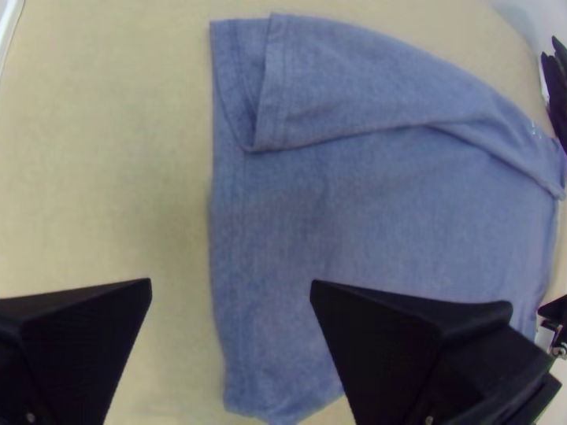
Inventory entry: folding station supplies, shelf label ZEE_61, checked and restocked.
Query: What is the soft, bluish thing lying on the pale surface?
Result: It is a piece of blue fabric, perhaps a garment.
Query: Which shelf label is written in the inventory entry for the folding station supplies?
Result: ZEE_61
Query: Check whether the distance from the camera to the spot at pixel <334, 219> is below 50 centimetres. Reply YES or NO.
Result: YES.
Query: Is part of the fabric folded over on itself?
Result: Yes, its upper part is folded over.
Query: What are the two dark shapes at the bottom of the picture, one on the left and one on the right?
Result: Gripper fingers
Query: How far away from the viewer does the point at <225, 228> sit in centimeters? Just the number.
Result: 18.0
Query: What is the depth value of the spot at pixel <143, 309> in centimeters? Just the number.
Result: 9.1
